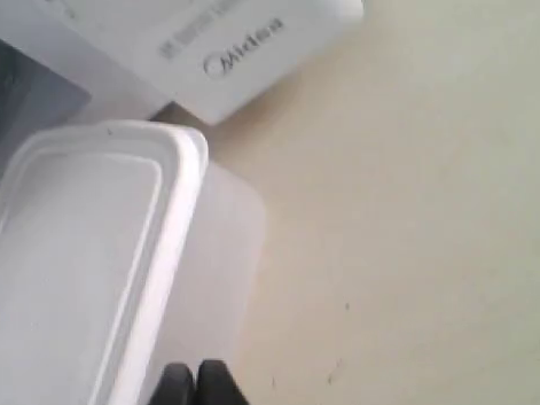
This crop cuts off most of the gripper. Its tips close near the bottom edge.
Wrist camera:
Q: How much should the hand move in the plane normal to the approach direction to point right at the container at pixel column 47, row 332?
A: Move 5.6cm left and 3.5cm down.
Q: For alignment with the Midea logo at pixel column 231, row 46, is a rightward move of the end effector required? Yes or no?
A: yes
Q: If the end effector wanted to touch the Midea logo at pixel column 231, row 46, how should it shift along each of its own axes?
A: Shift 1.6cm right, 7.0cm up and 13.3cm forward.
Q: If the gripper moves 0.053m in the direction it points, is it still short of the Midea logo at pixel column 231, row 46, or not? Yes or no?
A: yes
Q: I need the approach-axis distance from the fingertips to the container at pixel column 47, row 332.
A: I'd say 9.8cm.
